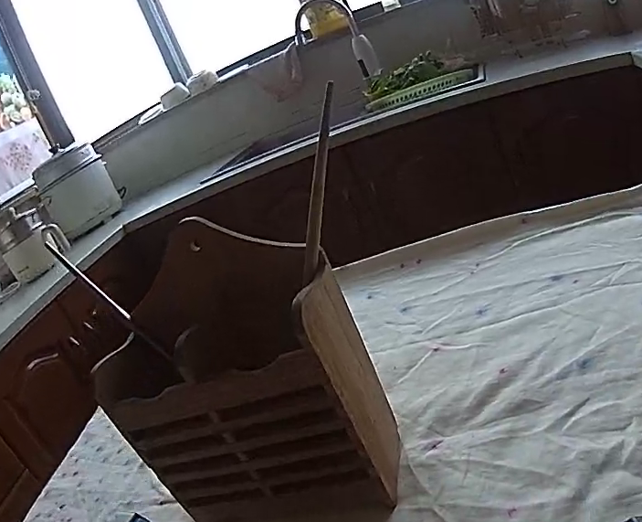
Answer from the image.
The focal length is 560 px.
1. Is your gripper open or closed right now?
I can't tell, because the gripper's fingers aren't clearly visible in this view.
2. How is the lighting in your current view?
Bright daylight comes through the window, leaving the cabinets and the wooden holder rather dark.
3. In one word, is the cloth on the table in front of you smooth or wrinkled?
Wrinkled
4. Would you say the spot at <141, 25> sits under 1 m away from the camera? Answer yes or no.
No.
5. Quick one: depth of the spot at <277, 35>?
About 2.00 m.
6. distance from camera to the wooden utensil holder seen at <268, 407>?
About 0.29 m.
